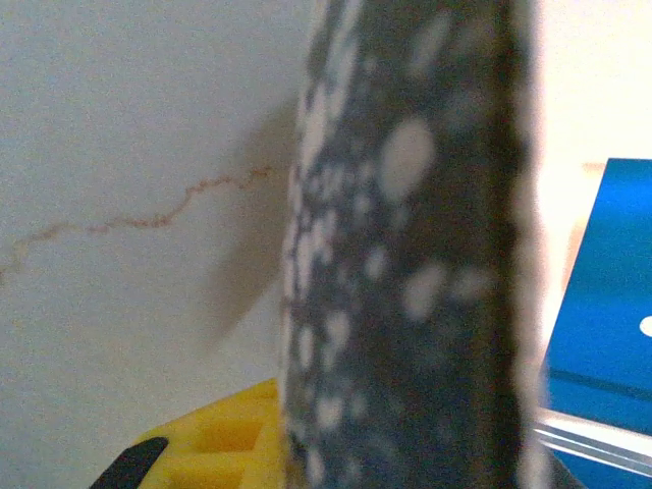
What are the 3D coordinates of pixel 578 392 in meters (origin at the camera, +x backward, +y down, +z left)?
(-0.496, 0.186, -0.314)

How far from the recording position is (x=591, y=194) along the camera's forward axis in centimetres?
31.8

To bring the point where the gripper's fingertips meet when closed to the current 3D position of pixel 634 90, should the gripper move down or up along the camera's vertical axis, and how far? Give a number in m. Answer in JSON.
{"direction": "up", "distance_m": 0.135}

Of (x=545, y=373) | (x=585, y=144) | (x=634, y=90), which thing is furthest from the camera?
(x=545, y=373)

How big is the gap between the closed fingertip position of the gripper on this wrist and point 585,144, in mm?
296

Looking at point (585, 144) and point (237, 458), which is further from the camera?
point (585, 144)

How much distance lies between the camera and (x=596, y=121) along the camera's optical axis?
0.28 m

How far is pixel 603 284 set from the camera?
0.38 meters

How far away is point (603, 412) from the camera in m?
0.47

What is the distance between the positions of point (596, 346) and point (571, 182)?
22.8cm

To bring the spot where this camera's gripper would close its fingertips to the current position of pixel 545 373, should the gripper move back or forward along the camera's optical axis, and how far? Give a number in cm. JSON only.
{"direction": "forward", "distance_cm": 41.3}

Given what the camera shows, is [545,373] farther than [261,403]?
Yes

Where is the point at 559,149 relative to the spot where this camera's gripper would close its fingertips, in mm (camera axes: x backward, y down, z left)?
(-208, -107, -176)

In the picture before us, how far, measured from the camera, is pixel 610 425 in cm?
45.1

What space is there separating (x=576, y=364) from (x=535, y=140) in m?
0.31

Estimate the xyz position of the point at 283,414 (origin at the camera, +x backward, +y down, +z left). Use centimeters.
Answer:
(-7.0, 3.0, 0.8)

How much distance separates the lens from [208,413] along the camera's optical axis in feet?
0.23

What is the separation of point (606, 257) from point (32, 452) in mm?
416

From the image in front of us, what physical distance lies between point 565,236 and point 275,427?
36.5cm

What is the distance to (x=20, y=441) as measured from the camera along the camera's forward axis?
61 mm

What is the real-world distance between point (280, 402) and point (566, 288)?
40.8 cm

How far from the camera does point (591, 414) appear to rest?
0.47 m

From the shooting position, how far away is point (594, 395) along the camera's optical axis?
1.590 feet

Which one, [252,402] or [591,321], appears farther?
[591,321]

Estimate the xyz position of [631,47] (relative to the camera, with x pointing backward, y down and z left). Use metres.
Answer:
(-0.244, -0.121, -0.187)

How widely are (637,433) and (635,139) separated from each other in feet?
1.13

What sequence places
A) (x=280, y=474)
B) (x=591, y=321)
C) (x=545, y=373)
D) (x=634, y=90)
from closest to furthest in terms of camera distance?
(x=280, y=474)
(x=634, y=90)
(x=591, y=321)
(x=545, y=373)
